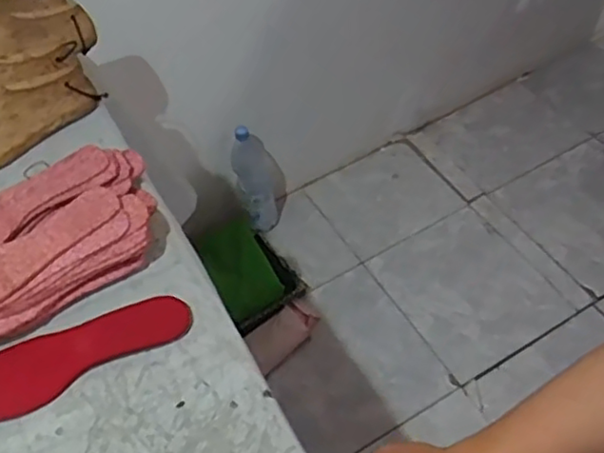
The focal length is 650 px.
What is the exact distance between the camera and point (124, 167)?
0.844 meters

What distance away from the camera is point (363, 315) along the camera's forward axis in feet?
5.220

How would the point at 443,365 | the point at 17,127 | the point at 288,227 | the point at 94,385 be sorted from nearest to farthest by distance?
the point at 94,385, the point at 17,127, the point at 443,365, the point at 288,227

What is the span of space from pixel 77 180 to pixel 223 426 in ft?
1.196

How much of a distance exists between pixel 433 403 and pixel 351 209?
588mm

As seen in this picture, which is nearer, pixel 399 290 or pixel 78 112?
pixel 78 112

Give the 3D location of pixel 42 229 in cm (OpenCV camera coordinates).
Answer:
(-30.4, 0.4, 76.8)

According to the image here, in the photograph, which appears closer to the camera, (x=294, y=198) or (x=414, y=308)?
(x=414, y=308)

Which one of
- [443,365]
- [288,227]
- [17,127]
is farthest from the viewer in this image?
[288,227]

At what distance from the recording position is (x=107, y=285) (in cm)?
76.4

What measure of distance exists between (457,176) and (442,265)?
0.947 feet

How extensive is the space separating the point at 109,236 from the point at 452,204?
1.222m

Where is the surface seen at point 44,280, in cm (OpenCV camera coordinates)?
(-28.5, 5.9, 72.6)

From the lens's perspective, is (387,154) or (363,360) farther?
(387,154)

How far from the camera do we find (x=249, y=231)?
1661 mm

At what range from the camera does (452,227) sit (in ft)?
5.592

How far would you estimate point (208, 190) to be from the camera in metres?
1.588

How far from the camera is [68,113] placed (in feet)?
3.083

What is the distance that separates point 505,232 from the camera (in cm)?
167.2

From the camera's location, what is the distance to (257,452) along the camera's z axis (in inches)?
25.03

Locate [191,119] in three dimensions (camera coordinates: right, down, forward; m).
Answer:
(-0.266, -0.258, 1.574)

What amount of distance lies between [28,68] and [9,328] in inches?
16.26

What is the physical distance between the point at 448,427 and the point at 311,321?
40.3cm
